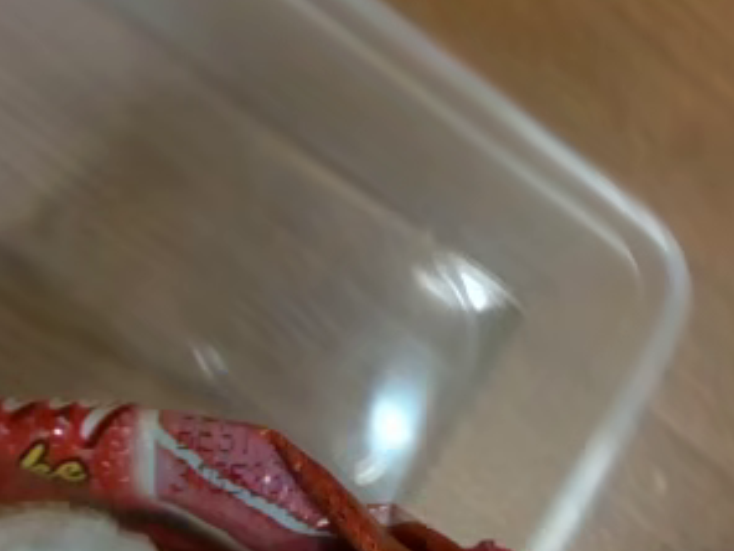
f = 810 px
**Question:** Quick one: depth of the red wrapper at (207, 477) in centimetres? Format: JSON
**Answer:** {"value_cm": 11.2}

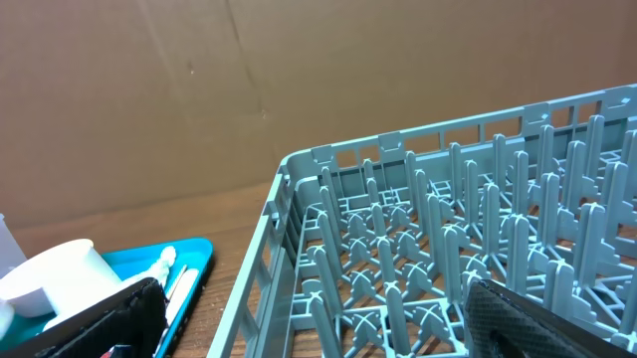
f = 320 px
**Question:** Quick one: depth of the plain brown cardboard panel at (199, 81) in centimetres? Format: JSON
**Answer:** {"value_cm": 57.2}

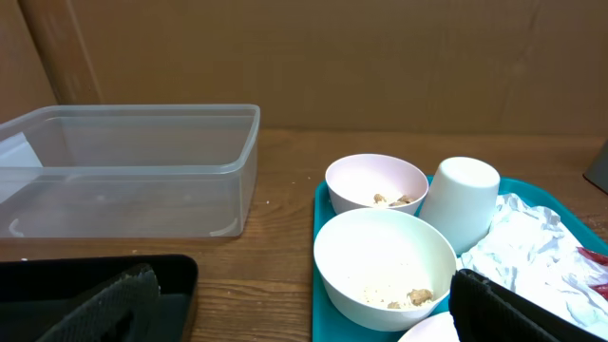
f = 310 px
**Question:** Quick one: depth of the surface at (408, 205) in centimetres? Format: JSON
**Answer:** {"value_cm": 31.8}

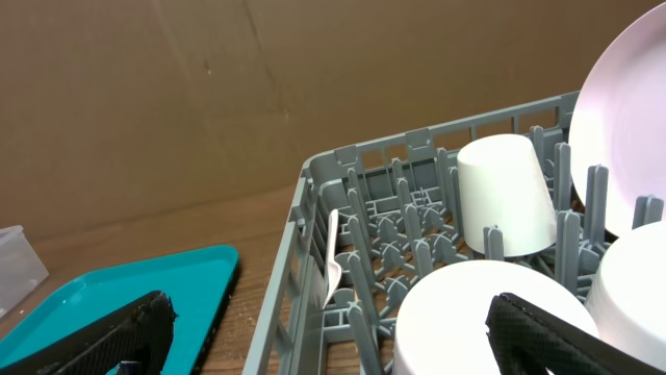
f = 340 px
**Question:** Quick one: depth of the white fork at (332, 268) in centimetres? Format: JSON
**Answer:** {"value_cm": 35.8}

